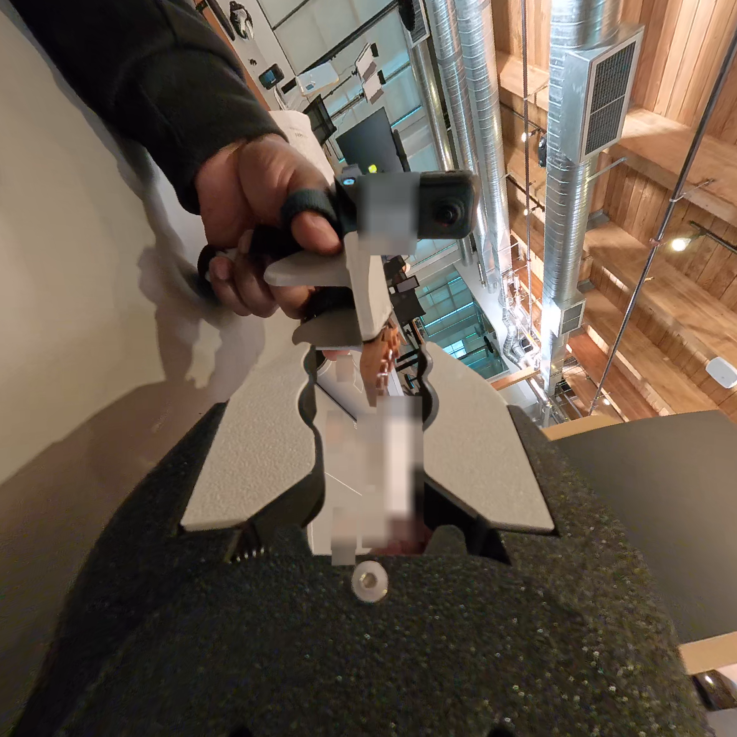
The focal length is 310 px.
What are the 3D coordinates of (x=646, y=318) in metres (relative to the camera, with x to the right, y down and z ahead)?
(3.545, -0.638, 3.937)

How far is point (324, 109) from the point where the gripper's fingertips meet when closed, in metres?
4.393

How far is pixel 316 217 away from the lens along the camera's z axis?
154 millimetres

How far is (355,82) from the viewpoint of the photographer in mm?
4879

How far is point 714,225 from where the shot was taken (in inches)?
103.79

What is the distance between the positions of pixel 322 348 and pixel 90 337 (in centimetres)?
10.4

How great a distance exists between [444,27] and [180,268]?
5.905m

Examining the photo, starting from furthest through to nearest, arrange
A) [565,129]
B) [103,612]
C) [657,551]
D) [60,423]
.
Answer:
[565,129] → [657,551] → [60,423] → [103,612]

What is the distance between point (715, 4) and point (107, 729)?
150.94 inches

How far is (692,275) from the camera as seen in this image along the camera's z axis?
3.052 metres

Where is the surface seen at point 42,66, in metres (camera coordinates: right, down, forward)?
(-0.187, -0.173, 0.177)

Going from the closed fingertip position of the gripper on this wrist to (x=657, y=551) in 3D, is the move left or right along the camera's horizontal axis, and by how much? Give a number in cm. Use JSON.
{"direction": "right", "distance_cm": 42.0}

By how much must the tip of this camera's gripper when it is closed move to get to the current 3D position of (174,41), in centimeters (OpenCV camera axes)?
(-12.1, -19.6, 5.0)

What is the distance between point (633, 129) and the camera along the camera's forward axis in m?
2.691

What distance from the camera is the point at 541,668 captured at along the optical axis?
0.136 ft

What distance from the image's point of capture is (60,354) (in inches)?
4.74

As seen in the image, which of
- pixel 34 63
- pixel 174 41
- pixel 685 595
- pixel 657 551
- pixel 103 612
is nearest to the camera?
pixel 103 612

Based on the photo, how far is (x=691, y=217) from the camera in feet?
9.157

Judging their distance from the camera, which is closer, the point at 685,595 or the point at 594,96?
the point at 685,595

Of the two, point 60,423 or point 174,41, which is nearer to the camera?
point 60,423

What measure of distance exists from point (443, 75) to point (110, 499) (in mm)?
6393

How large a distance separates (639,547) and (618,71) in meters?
3.049

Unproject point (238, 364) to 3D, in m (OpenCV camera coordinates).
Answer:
(-0.092, -0.003, 0.218)

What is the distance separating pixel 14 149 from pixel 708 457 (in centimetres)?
87.8

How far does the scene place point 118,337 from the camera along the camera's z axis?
14.5 cm

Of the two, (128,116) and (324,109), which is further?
(324,109)

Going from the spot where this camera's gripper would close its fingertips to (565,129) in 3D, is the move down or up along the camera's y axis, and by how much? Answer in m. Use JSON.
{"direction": "up", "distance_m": 1.904}
